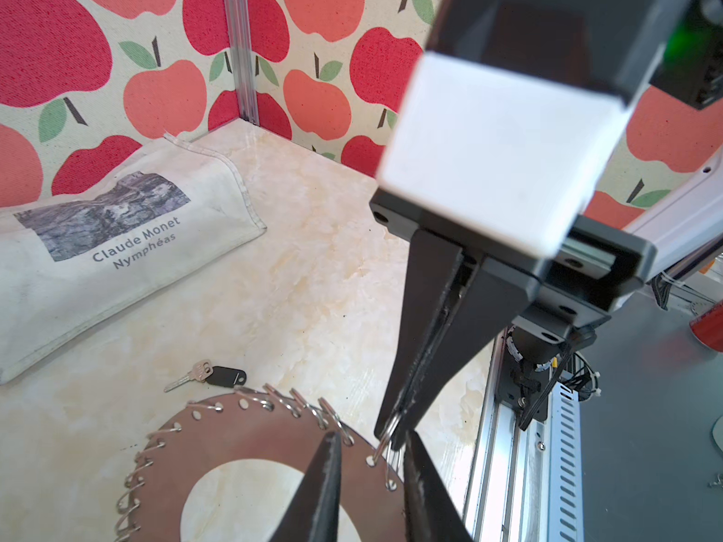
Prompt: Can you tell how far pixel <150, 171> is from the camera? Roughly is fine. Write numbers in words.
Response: Five hundred twelve millimetres

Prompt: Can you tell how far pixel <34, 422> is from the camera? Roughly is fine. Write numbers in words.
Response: Three hundred forty millimetres

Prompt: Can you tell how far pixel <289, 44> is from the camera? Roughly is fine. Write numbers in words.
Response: Six hundred eighty-eight millimetres

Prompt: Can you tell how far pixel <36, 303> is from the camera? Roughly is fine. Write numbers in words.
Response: Three hundred fifty-seven millimetres

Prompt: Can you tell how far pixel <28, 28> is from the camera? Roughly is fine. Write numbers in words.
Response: Four hundred thirty-seven millimetres

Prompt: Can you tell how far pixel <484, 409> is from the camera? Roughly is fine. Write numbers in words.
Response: Four hundred fifteen millimetres

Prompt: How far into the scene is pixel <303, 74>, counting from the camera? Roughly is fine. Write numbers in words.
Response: Seven hundred fifteen millimetres

